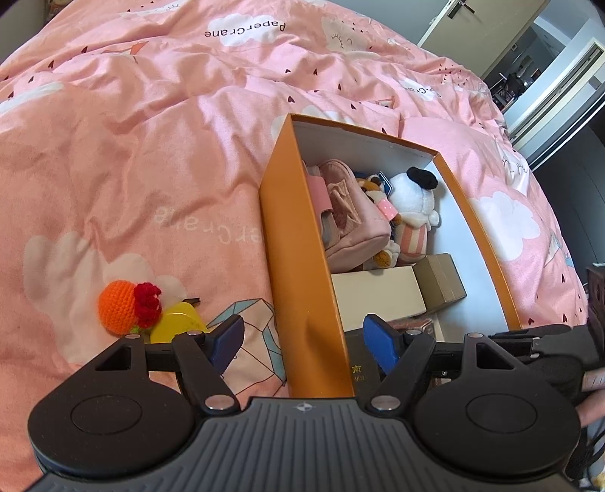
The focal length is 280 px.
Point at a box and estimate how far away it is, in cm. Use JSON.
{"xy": [438, 277], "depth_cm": 28.9}
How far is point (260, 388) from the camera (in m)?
0.227
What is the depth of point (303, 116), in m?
0.251
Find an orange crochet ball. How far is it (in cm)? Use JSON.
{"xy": [116, 299], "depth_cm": 17.2}
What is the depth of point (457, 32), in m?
1.337
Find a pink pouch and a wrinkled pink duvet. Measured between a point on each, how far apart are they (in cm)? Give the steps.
Pink pouch: pixel (364, 229), depth ≈ 25.3 cm
Wrinkled pink duvet: pixel (141, 115), depth ≈ 25.5 cm
Offset in the image plane ≈ 27.5 cm
Depth offset = 25.5 - 25.3 = 0.2 cm
Total distance = √(offset in the image plane² + depth offset²) = √(27.5² + 0.2²) = 27.5 cm
